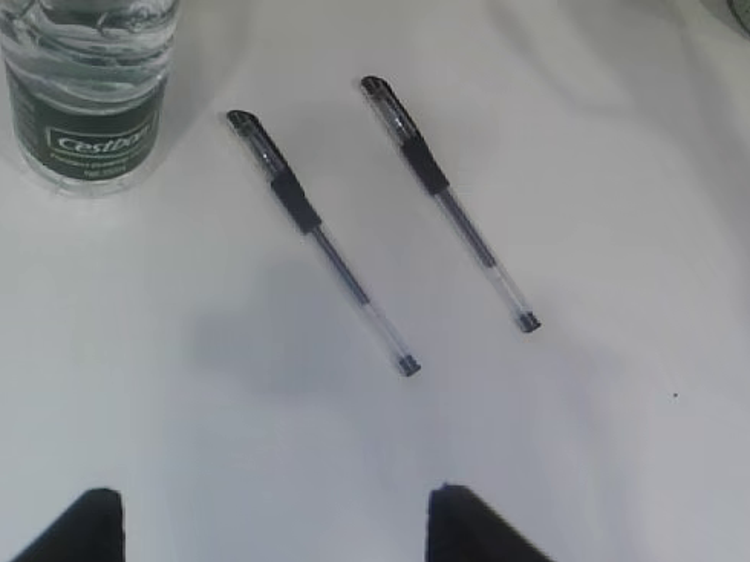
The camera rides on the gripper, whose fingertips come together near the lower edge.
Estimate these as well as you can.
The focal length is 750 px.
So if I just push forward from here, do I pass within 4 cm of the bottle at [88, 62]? no
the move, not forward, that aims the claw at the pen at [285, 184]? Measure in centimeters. right by 0.6 and up by 1.5
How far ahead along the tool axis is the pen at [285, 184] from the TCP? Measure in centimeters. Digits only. 25.7
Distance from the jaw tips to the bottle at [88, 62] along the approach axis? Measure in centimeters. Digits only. 15.7
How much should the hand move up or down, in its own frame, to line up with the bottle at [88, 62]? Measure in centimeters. up by 7.0
